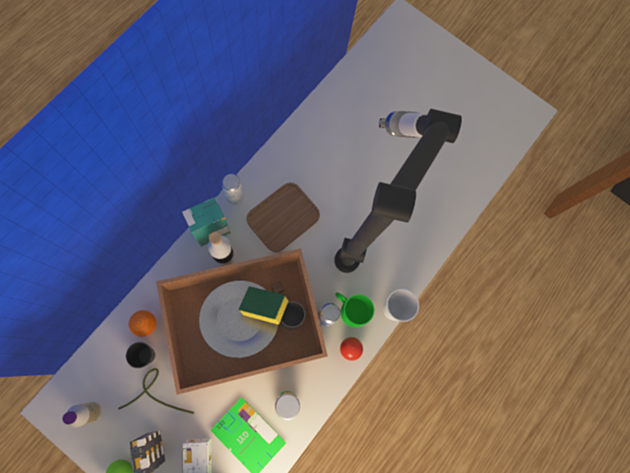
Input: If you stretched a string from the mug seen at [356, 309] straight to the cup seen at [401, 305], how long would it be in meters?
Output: 0.13 meters
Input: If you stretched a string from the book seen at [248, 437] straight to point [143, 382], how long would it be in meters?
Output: 0.32 meters
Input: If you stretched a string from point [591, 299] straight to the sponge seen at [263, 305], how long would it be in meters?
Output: 1.71 meters
